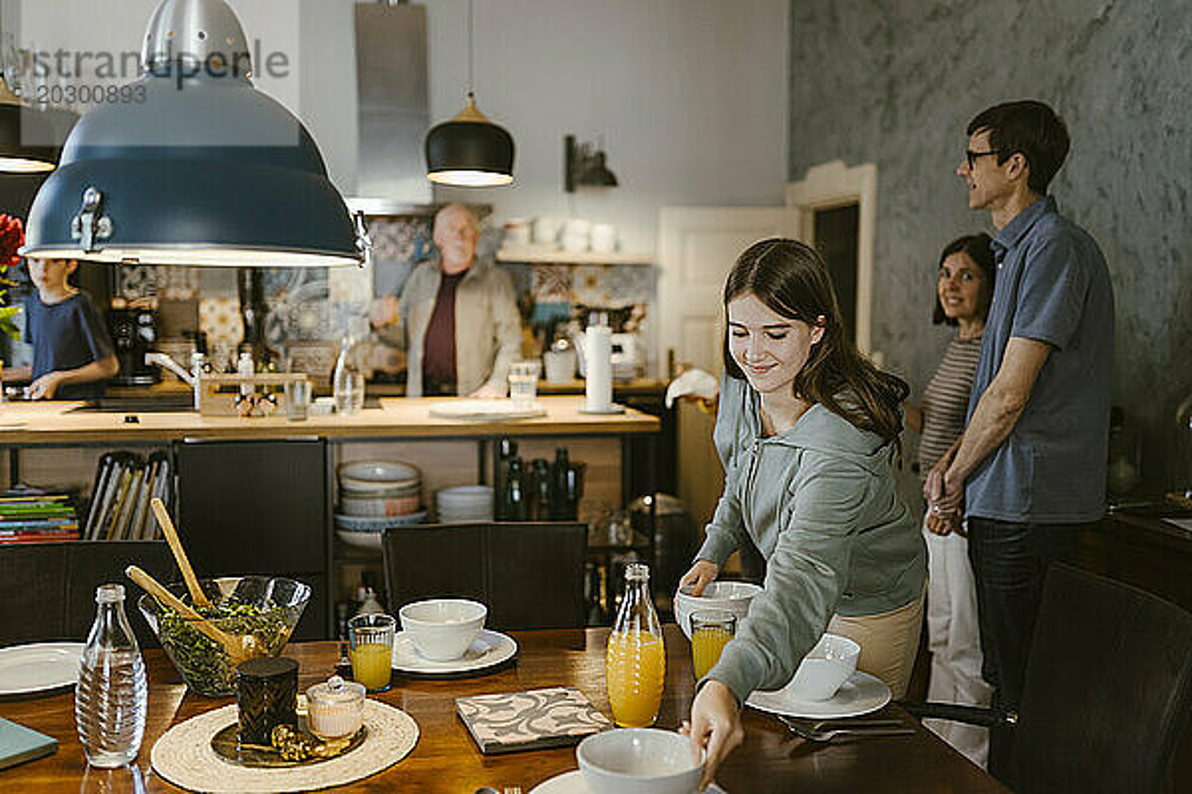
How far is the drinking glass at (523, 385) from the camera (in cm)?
410.5
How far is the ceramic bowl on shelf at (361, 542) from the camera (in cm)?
376.2
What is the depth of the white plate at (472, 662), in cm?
199.5
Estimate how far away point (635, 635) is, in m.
1.703
